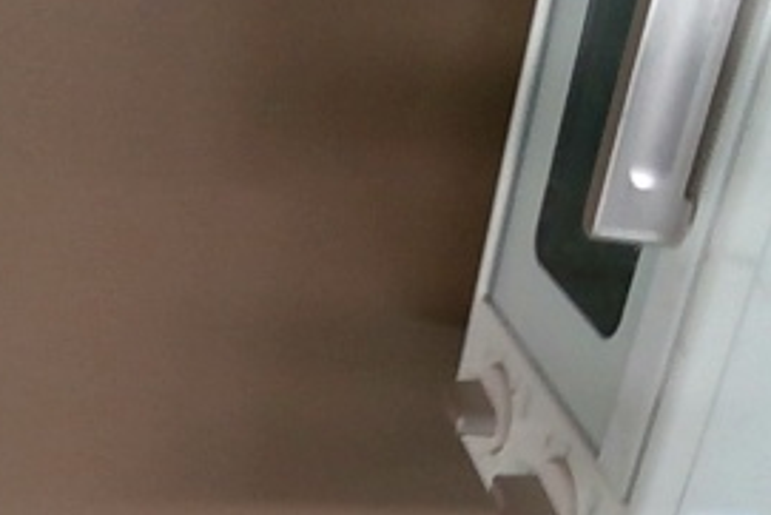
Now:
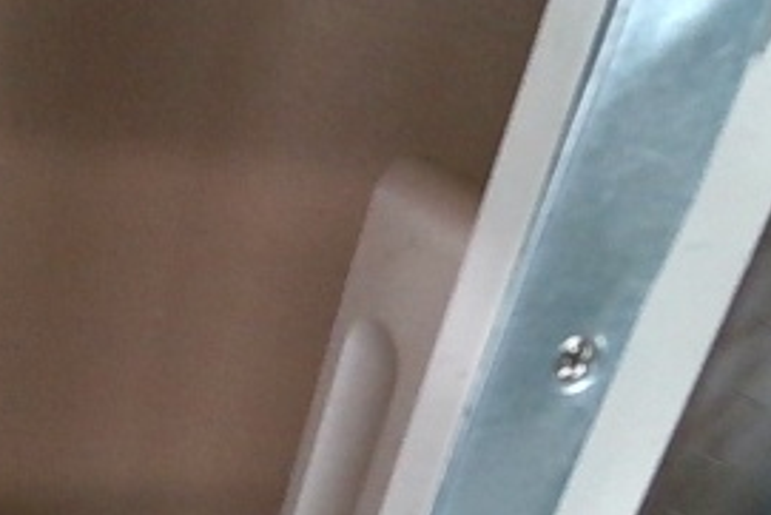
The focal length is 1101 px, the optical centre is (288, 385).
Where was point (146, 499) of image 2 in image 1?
out of view
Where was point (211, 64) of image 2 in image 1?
out of view
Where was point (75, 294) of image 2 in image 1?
out of view
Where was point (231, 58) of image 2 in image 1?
out of view
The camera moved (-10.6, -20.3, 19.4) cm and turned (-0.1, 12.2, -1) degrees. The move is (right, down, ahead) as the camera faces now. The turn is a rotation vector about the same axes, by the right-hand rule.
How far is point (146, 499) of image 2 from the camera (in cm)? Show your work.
Same point in image 1: out of view, so can't triangulate
Depth by eye ≈ 21.0 cm
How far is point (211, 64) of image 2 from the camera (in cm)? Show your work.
Same point in image 1: out of view, so can't triangulate
Depth by eye ≈ 17.4 cm
